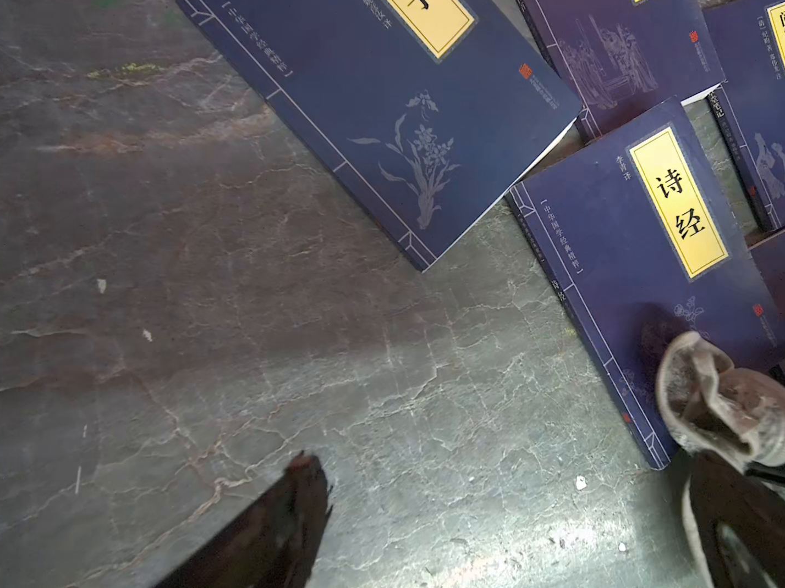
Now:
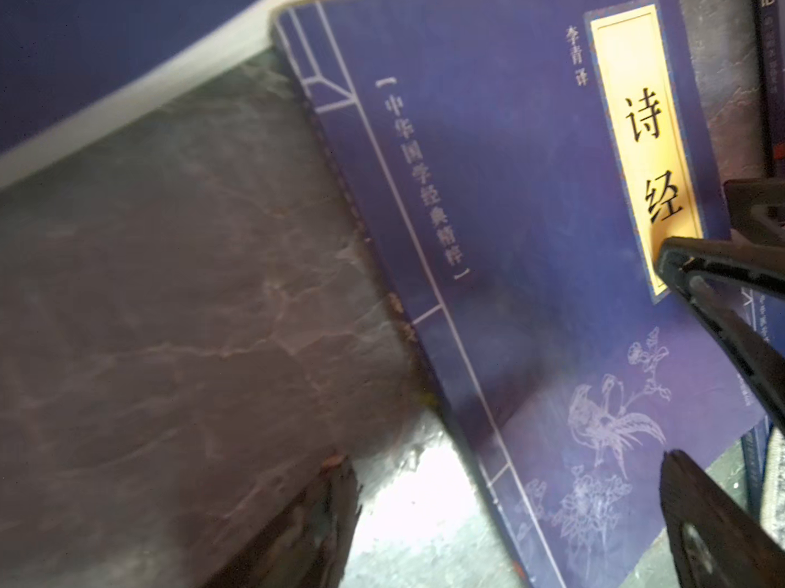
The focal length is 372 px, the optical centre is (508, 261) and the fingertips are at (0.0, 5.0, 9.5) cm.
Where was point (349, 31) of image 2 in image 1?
[530, 187]
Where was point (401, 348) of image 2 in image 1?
[559, 307]
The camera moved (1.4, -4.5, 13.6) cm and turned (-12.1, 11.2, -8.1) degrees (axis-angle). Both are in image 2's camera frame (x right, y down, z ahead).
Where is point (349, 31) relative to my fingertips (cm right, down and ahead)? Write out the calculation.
Same point in image 1: (530, 187)
Lens distortion: small
Without the rotation = (530, 187) rotated by (12.1, -11.2, 8.1) degrees = (473, 99)
Disparity in x = 473 - 349 = 124 px
Pixels from centre = 473 - 508 = -35 px
Depth = (focal length * move right - pixels from centre * move ahead) / disparity = (372 * 1.4 - (-35) * 13.6) / 124 = (520.8 - (-476)) / 124 = 996.8 / 124 = 8.0 cm
Right of the camera ~ -3.5 cm
Down from the camera ~ -4.7 cm
From the fingertips = (right, down, depth) - fingertips = (-3.5, -4.7, 8.0) - (0.0, 5.0, 9.5) = (-3.5, -9.7, -1.5) cm
Between the fingers? no
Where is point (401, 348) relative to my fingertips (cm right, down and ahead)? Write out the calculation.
Same point in image 1: (559, 307)
Lens distortion: small
Without the rotation = (559, 307) rotated by (12.1, -11.2, 8.1) degrees = (484, 230)
Disparity in y = 230 - 348 = -118 px
Pixels from centre = 230 - 261 = -31 px
Depth = (focal length * move down - pixels from centre * move ahead) / disparity = (372 * (-4.5) - (-31) * 13.6) / (-118) = (-1674 - (-421.6)) / (-118) = -1252.4 / (-118) = 10.6 cm
Right of the camera ~ -3.1 cm
Down from the camera ~ 2.3 cm
From the fingertips = (right, down, depth) - fingertips = (-3.1, 2.3, 10.6) - (0.0, 5.0, 9.5) = (-3.1, -2.7, 1.1) cm
Between the fingers? no
